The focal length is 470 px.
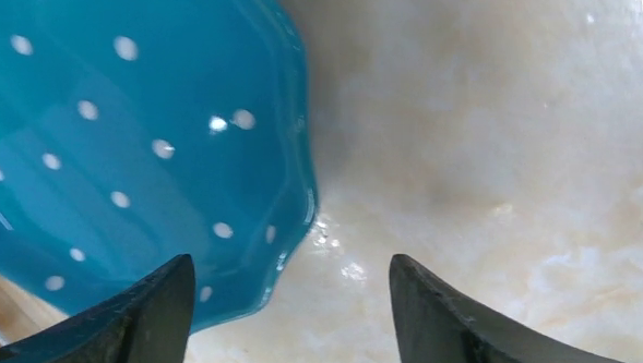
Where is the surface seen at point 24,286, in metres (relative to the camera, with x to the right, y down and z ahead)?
(-0.139, 0.049, 0.214)

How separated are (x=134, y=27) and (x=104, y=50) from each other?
0.016 meters

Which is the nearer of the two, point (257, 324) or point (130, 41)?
point (130, 41)

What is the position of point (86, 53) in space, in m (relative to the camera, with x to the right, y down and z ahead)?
(-0.083, -0.045, 0.165)

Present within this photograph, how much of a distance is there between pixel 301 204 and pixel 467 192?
5.7 centimetres

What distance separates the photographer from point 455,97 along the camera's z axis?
0.146 meters

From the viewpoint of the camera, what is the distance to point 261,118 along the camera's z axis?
0.158m

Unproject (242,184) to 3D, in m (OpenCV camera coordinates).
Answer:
(-0.029, 0.001, 0.172)

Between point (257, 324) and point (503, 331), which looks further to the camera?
point (257, 324)

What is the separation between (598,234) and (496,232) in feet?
0.101

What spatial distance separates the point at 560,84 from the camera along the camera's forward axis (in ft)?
0.447

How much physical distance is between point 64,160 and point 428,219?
14.8cm

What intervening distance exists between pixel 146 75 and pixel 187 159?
3.3 cm

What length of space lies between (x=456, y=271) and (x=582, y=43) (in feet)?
0.280

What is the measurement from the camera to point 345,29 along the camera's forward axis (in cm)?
14.6

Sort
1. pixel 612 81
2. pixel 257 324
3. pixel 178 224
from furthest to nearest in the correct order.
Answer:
pixel 257 324 > pixel 178 224 > pixel 612 81

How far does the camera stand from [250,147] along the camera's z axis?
16.4cm

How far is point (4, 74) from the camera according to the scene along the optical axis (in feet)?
0.590

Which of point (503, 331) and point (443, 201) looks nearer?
point (503, 331)

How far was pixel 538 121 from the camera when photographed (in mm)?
142

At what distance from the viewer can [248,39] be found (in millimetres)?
148

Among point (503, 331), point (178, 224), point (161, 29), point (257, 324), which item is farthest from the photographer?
point (257, 324)

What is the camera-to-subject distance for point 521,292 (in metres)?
0.170
